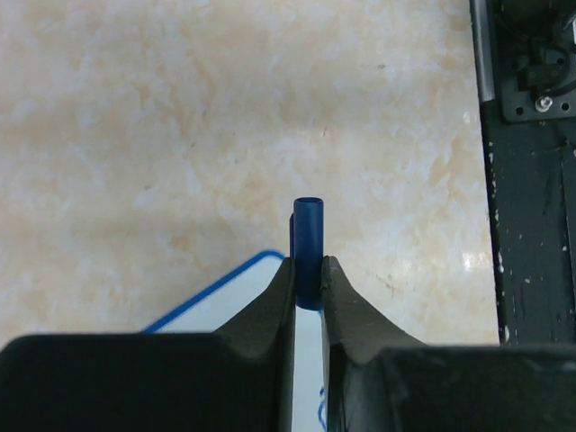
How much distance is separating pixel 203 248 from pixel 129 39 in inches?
7.95

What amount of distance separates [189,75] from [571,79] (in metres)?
0.337

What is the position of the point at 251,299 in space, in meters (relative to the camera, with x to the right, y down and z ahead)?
(-0.026, 0.060, 0.284)

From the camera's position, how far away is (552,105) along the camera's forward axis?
0.326 metres

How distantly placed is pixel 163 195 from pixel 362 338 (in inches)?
12.12

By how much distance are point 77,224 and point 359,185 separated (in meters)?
0.254

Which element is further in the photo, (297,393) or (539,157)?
(539,157)

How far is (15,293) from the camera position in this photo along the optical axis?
1.175ft

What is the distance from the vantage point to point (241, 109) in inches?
13.83

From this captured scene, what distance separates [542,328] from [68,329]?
42.2cm

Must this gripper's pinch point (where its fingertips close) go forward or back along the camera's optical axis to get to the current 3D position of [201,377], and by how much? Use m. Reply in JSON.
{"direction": "back", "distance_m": 0.109}

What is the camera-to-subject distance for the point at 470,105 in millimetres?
341

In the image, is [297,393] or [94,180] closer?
[297,393]

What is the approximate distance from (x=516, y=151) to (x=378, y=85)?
0.137m

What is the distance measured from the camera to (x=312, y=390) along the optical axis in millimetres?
279

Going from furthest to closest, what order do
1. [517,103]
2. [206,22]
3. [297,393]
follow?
1. [206,22]
2. [517,103]
3. [297,393]

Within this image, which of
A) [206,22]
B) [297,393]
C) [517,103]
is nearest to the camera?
[297,393]

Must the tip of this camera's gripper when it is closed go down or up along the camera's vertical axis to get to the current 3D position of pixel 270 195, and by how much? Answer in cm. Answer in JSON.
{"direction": "up", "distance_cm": 3.7}

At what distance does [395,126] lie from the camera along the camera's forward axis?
344mm

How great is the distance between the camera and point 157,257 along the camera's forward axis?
1.155 feet

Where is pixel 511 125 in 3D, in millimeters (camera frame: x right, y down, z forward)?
(201, -81, 336)

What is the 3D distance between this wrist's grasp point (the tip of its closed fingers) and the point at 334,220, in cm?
19.9

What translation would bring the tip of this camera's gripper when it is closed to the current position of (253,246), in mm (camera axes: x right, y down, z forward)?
(-39, 7, 199)

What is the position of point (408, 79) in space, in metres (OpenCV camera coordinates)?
(0.109, -0.123, 0.344)

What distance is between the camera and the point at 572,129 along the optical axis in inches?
12.96

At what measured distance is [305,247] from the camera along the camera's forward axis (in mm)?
140

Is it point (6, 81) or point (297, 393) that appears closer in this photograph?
point (297, 393)
